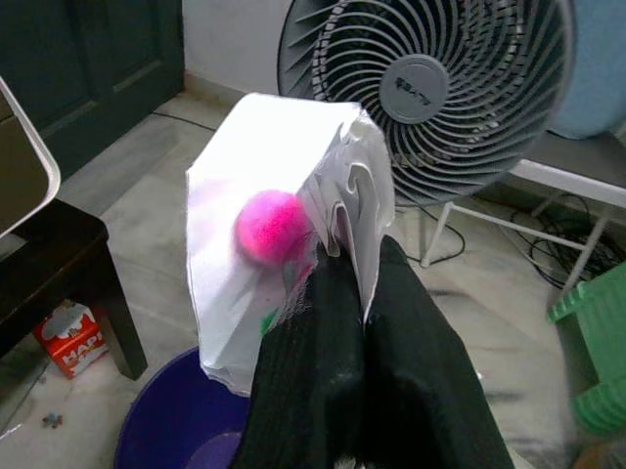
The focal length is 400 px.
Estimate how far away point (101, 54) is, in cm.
104.3
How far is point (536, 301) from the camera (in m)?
1.095
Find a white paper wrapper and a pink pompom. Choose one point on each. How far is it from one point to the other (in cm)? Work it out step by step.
White paper wrapper: pixel (320, 151), depth ~ 12.3 cm
Pink pompom: pixel (272, 224), depth ~ 11.1 cm
Gap in the image plane ~ 2.6 cm
Depth gap = 12.3 - 11.1 = 1.2 cm
Straight-line distance = sqrt(gap in the image plane**2 + depth gap**2) = sqrt(2.6**2 + 1.2**2) = 2.9 cm
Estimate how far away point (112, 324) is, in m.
0.651
